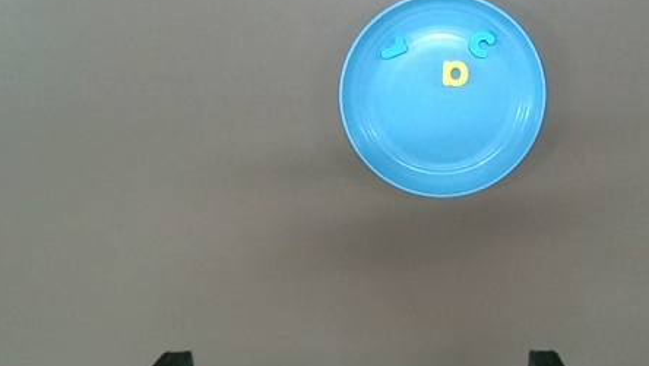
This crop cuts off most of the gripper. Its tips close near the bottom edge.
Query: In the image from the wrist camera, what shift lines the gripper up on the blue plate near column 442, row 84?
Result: Roughly 0.05 m right and 0.09 m up.
